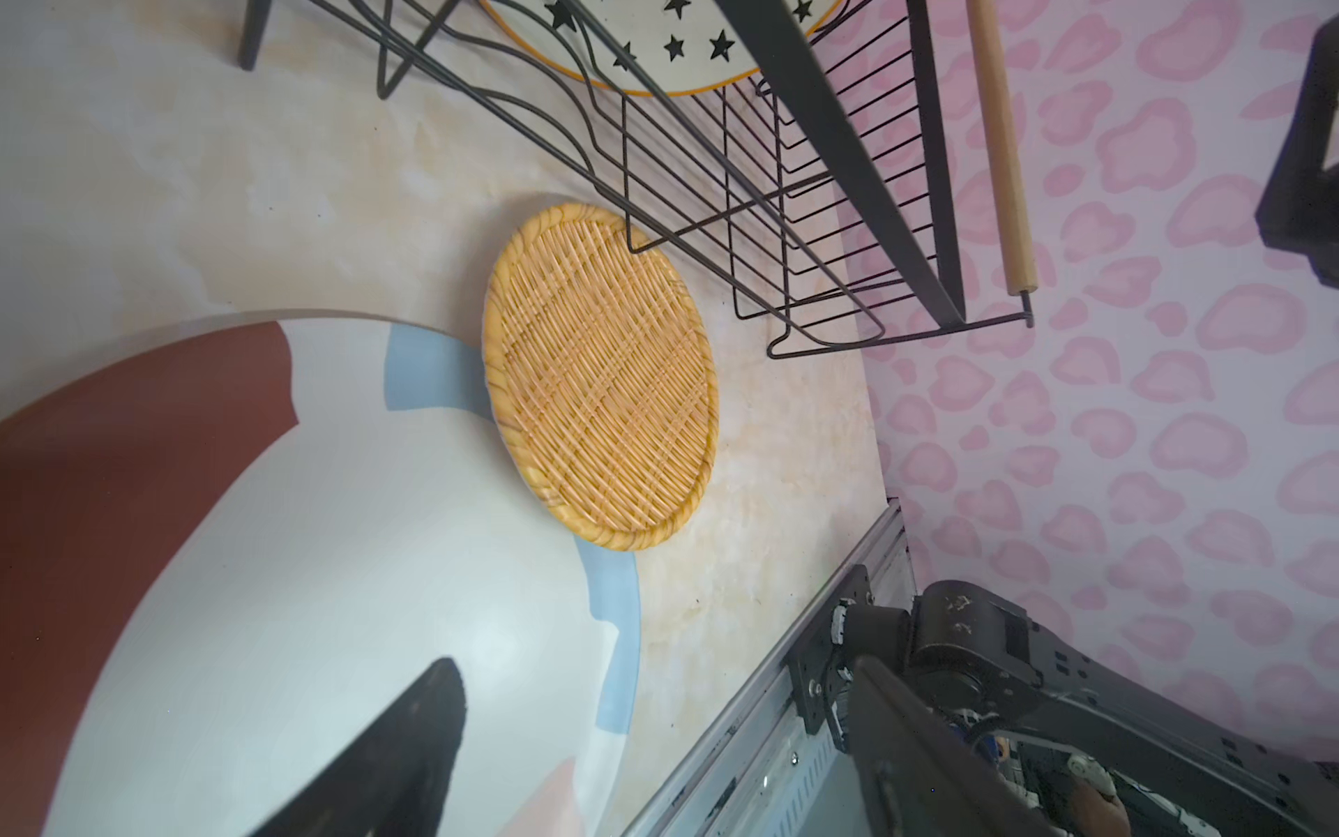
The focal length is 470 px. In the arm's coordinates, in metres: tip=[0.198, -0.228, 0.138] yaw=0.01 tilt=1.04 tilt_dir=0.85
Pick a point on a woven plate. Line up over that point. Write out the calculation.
Woven plate: pixel (597, 353)
Spot straight below the gripper: (387, 620)
Offset right in the image: about 0.094 m
Offset up in the image: about 0.123 m
Image right, in the arm's axes = (cos(yaw), sin(yaw)) = (cos(0.01), sin(0.01)) = (1.000, 0.010)
Image up, in the arm's axes = (-sin(yaw), cos(yaw)) = (-0.010, 1.000)
Move = offset right * image right + offset up * image up = 0.094 * (1.000, 0.010) + 0.123 * (-0.010, 1.000) = (0.093, 0.124) m
Goal = tip + move = (0.198, -0.228) + (0.093, 0.124) = (0.291, -0.104) m
Distance to move = sqrt(0.093^2 + 0.124^2) = 0.155 m
Lined up before moving (within 0.02 m)? 0.155 >= 0.02, so no
